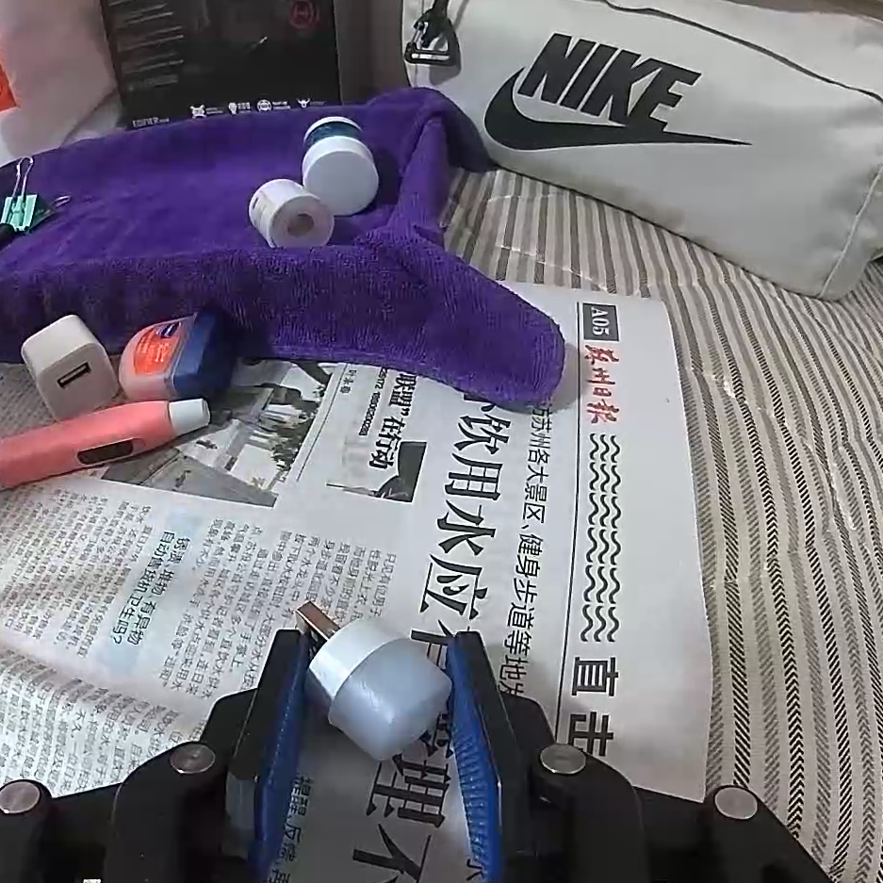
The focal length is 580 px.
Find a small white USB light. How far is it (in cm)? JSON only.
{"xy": [377, 691], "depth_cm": 10.1}
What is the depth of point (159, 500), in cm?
15.9
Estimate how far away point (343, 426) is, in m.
0.17
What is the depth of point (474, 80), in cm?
26.3
